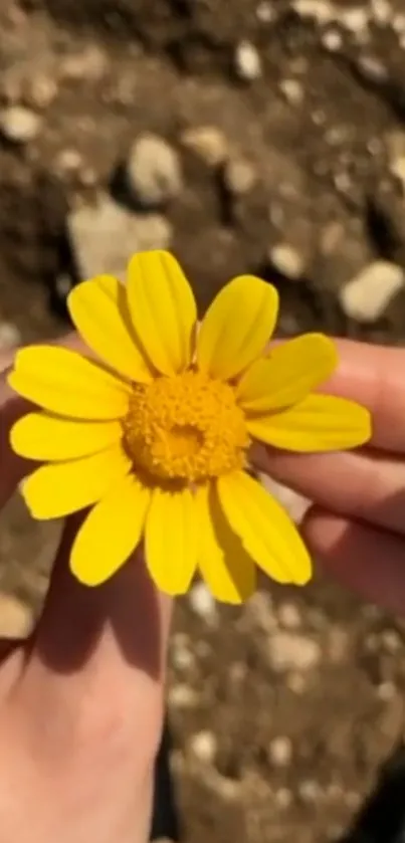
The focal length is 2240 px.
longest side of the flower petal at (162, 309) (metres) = 0.018
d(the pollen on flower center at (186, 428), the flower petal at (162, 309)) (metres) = 0.019
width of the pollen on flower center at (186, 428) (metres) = 0.018
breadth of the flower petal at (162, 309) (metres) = 0.009
